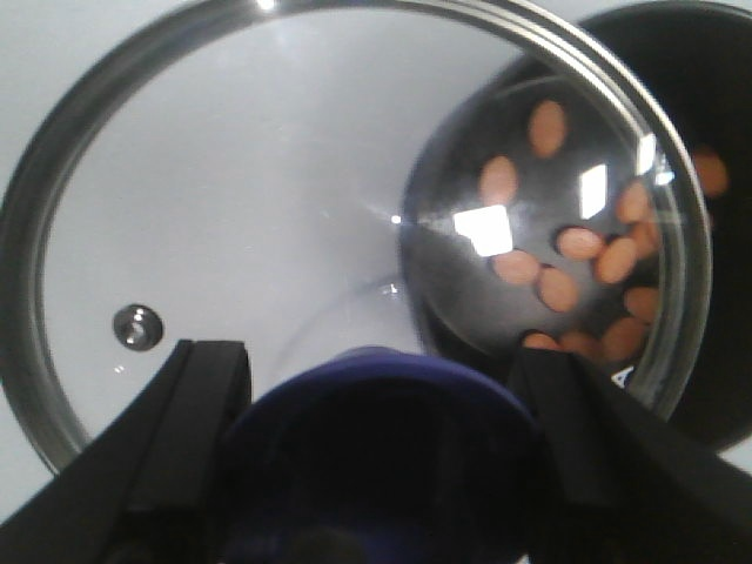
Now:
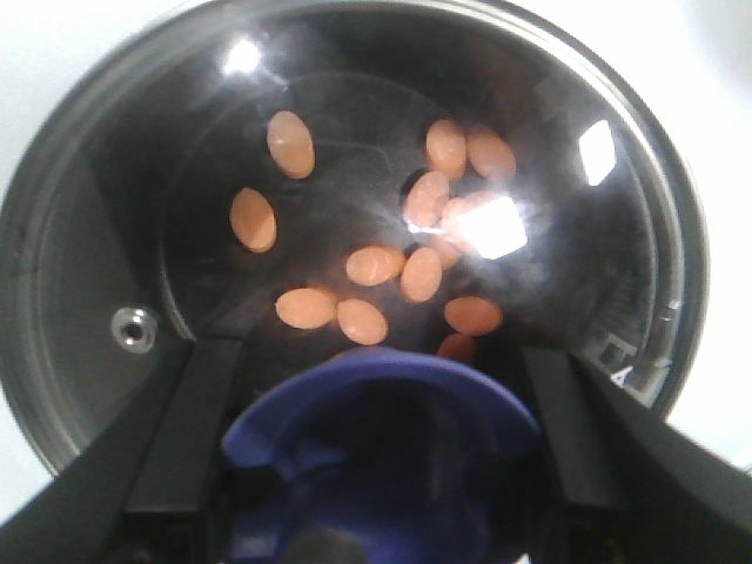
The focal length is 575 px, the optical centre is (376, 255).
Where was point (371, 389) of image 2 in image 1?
on the gripper
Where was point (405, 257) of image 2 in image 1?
[605, 244]
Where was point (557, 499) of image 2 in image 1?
on the gripper
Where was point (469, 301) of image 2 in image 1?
[650, 294]
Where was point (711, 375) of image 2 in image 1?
out of view
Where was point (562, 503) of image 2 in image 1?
on the gripper
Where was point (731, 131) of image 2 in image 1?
out of view
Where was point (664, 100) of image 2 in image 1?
out of view
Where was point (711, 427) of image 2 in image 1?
out of view
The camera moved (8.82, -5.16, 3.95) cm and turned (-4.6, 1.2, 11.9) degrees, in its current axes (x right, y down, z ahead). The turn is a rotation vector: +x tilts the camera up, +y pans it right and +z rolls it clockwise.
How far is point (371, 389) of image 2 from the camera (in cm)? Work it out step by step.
Match in image 1: it moves with the camera, so can't triangulate
Depth by eye: about 9.3 cm
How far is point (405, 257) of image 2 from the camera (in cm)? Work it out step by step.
Match in image 1: (605, 244)
Lens distortion: small
Corrected for the turn = (605, 244) rotated by (4.6, -1.2, -11.9) degrees = (581, 152)
Shift in x = 581 - 405 = 176 px
Pixels from centre = 581 - 376 = 205 px
Depth = (focal length * move right - pixels from centre * move ahead) / shift = (575 * 8.82 - 205 * 3.95) / 176 = (5071.5 - 809.75) / 176 = 4261.75 / 176 = 24.2 cm
